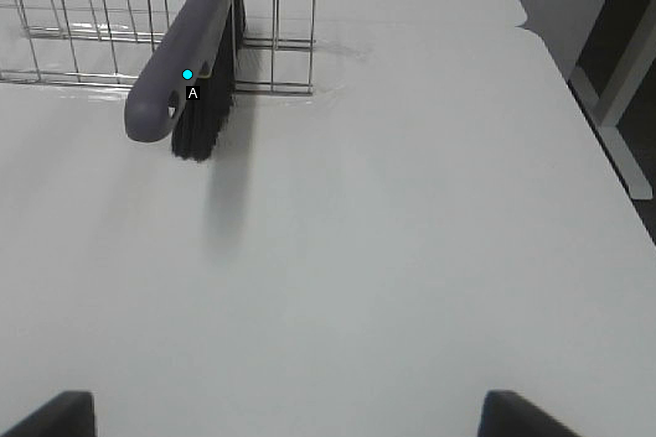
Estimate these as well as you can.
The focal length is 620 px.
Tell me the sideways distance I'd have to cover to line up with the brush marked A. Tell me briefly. Around 5.5 cm left.
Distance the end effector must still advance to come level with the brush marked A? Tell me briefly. The brush marked A is 30.7 cm ahead.
